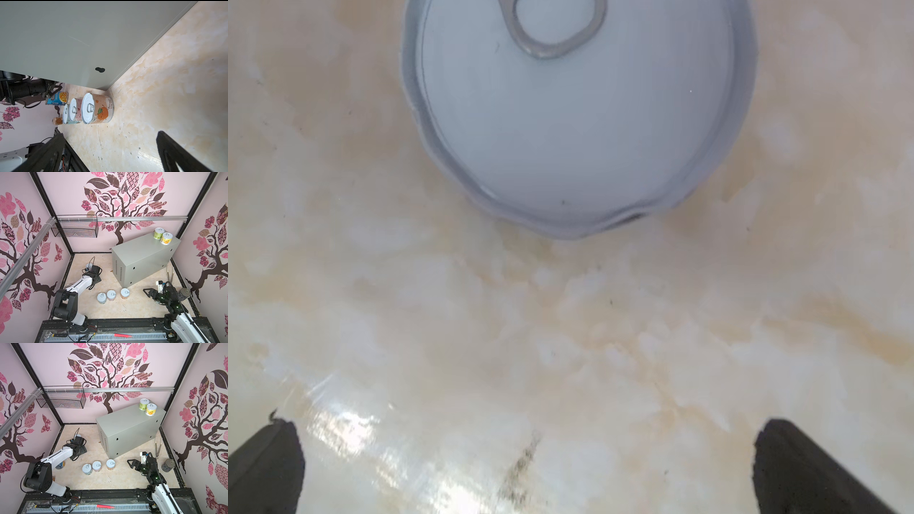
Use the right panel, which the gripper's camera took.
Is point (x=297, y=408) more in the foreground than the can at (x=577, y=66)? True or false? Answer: False.
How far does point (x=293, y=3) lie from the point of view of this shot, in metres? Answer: 0.147 m.
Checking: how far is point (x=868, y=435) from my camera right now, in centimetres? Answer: 17.8 cm.
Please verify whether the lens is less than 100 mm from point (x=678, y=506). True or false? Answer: False.
